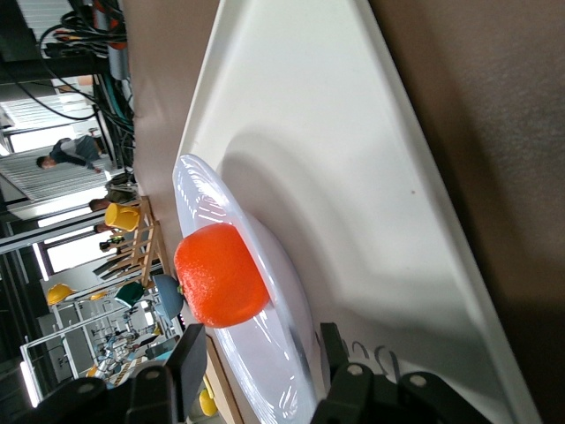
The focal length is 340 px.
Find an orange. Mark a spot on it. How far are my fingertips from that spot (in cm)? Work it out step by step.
Where the fingertips would meet: at (262, 337), depth ≈ 16.4 cm
Orange: at (224, 291), depth ≈ 21.4 cm
Forward = object depth - fingertip depth = 21.4 - 16.4 = 5.0 cm
Right of the fingertips ≈ -2.7 cm
Down from the fingertips ≈ -1.1 cm
Distance = √(forward² + right² + down²) = √(5.0² + (-2.7)² + (-1.1)²) = 5.8 cm
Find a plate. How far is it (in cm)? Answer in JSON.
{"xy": [267, 349], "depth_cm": 27.4}
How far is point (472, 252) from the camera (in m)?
0.104
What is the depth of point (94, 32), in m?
0.542
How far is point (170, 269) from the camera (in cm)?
101.6
